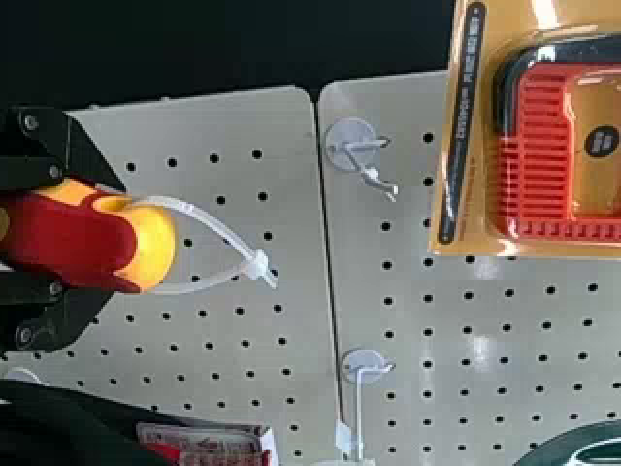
the screwdriver at (x=82, y=235) camera distance: 11.4 centimetres.
point-to-point distance the screwdriver at (x=82, y=235)–the spot at (x=340, y=43): 21.9 centimetres.
camera depth of the spot at (x=59, y=367): 33.8 centimetres.
camera-to-spot at (x=181, y=325) distance: 32.3 centimetres.
more remote of the spot at (x=559, y=33) and the spot at (x=592, y=195): The spot at (x=592, y=195).
which farther the spot at (x=340, y=43) or the spot at (x=88, y=433): The spot at (x=340, y=43).
estimated depth of the spot at (x=177, y=90): 28.6 centimetres.
